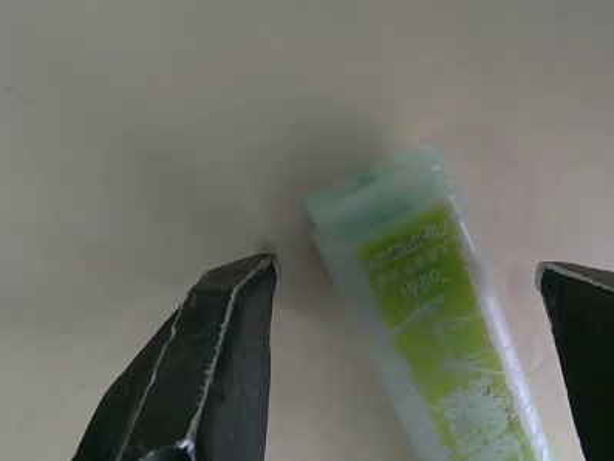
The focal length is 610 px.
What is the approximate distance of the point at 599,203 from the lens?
11.1 cm

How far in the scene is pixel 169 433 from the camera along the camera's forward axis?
61mm

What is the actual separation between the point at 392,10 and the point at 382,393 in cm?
6.8

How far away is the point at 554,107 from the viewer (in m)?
0.104

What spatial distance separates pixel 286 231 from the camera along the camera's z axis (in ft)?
0.343

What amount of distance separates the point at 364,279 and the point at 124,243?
0.039 metres

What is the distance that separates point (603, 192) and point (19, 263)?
0.334ft

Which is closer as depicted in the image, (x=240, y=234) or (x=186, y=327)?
(x=186, y=327)

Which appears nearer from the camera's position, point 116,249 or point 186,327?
point 186,327

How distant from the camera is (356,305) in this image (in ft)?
0.314

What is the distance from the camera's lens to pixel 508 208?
10.8cm

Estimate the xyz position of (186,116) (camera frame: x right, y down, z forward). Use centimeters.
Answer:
(-1.9, -1.8, 9.7)

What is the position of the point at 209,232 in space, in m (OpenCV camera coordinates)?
(-0.016, 0.000, 0.103)

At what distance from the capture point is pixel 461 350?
0.099 metres

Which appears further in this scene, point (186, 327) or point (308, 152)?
point (308, 152)

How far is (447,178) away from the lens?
0.323 ft

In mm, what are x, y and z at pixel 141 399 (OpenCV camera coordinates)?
(-17, 17, 65)

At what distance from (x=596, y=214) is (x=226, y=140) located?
0.229 ft

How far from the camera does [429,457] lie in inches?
4.07

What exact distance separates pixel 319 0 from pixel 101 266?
2.15 inches
